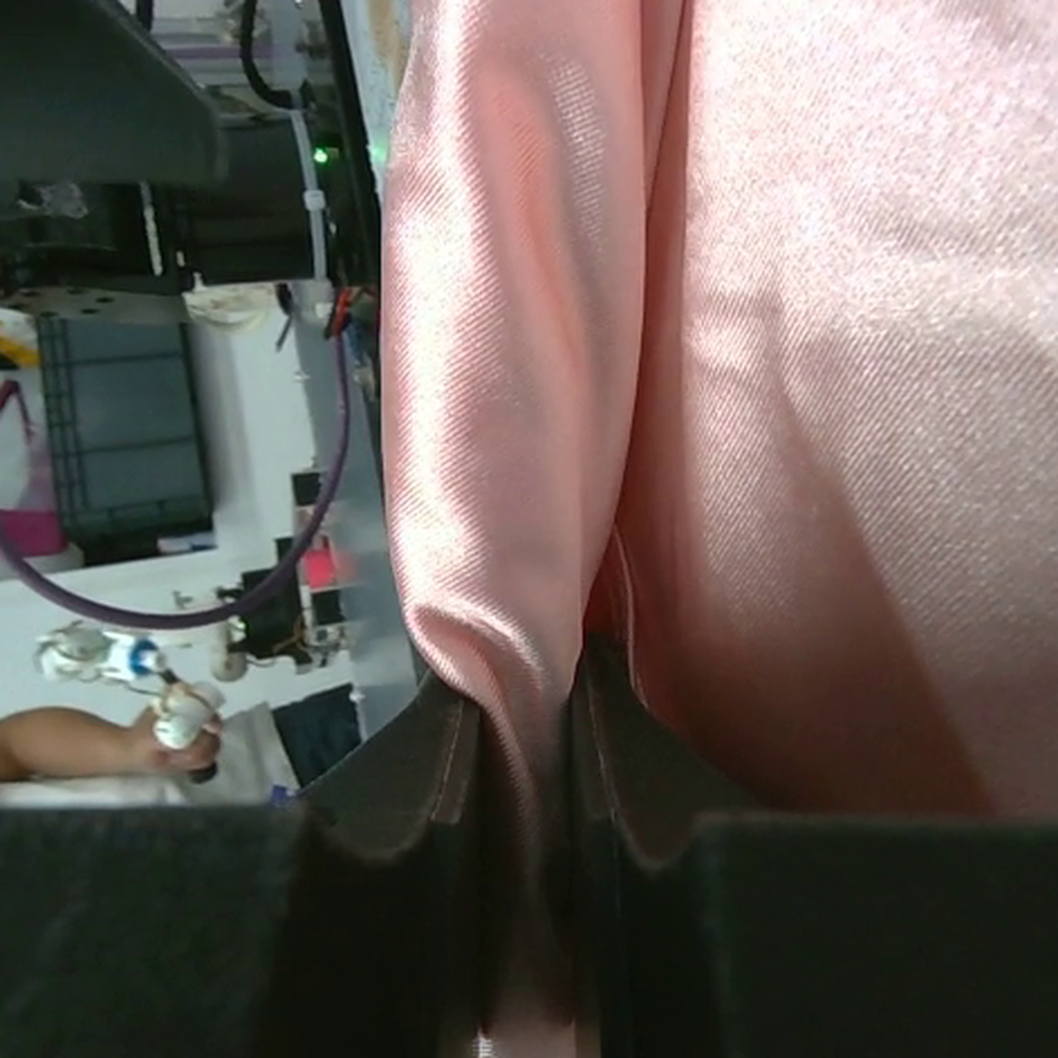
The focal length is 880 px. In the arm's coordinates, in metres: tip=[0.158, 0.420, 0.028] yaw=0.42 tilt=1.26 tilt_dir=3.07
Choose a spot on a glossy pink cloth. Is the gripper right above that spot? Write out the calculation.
Glossy pink cloth: pixel (823, 328)
Where the gripper would land: (583, 639)
Offset right in the picture ~ 0.051 m
Offset up in the picture ~ 0.060 m
Picture right, in the arm's axes = (cos(yaw), sin(yaw)) = (cos(0.42), sin(0.42)) = (0.913, 0.408)
Picture up, in the arm's axes = (-sin(yaw), cos(yaw)) = (-0.408, 0.913)
Move = offset right * picture right + offset up * picture up = 0.051 * (0.913, 0.408) + 0.060 * (-0.408, 0.913) = (0.022, 0.076) m
Target = tip + move = (0.158, 0.420) + (0.022, 0.076) = (0.180, 0.496) m
Distance to move = sqrt(0.022**2 + 0.076**2) = 0.079 m
Lined up (within 0.02 m)? 0.079 >= 0.02, so no
